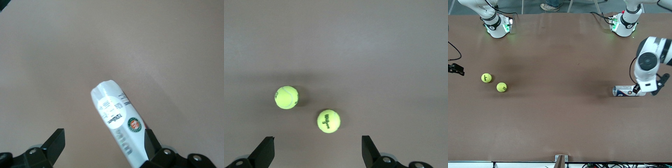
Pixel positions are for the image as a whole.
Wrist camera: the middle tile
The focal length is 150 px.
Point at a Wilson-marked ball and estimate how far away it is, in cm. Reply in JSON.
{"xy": [329, 121], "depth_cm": 42.5}
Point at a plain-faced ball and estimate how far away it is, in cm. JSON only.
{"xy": [286, 97], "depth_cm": 41.5}
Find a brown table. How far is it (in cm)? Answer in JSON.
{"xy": [365, 42], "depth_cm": 43.5}
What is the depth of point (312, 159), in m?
0.515
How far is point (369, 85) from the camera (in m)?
0.461
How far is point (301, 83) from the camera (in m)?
0.464
